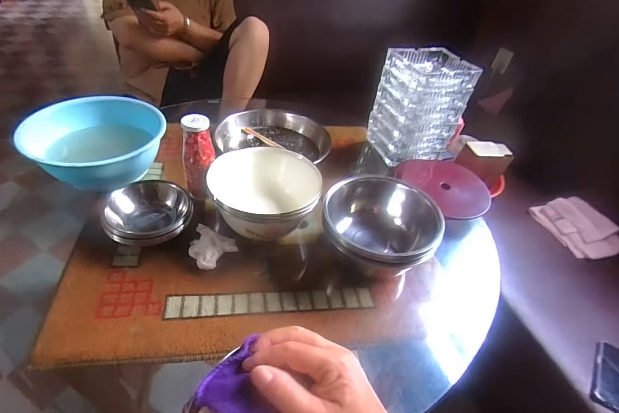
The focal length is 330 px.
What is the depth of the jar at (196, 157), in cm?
63.1
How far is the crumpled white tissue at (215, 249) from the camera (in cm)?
58.2
